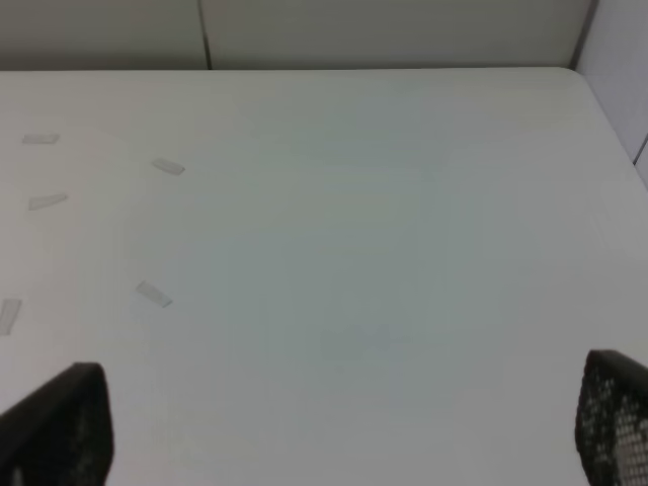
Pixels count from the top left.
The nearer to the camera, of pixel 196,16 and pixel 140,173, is pixel 140,173.
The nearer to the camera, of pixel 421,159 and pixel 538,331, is pixel 538,331.
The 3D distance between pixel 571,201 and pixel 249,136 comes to 30.5 centimeters.
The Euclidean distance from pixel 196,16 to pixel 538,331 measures 46.6 centimeters.
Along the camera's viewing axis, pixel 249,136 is 60.4 centimeters out.
